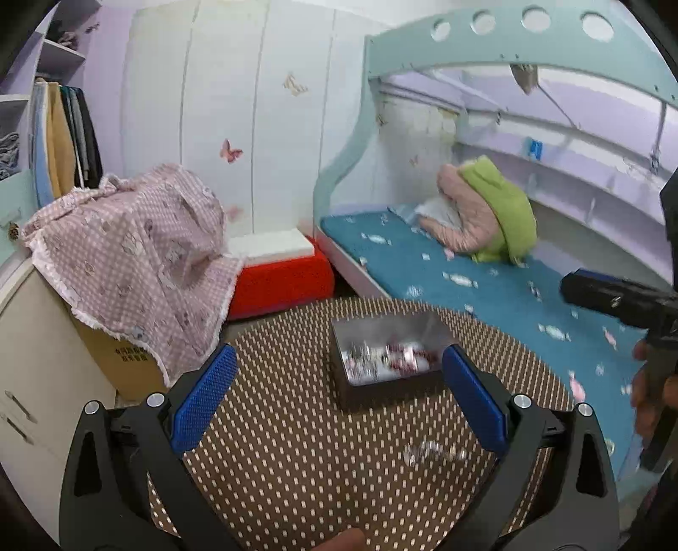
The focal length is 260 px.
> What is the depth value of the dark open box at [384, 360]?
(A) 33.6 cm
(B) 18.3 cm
A
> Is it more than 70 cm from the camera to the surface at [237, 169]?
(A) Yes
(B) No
A
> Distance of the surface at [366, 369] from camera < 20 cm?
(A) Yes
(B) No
B
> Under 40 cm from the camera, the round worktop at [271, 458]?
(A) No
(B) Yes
B
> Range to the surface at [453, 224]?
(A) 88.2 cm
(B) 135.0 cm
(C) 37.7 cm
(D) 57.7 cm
B
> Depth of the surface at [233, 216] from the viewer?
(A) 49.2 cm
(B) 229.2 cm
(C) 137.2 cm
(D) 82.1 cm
C
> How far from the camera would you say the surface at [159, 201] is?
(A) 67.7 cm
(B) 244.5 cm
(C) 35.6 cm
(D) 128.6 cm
A
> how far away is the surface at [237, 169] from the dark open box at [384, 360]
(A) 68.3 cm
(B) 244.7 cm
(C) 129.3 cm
C
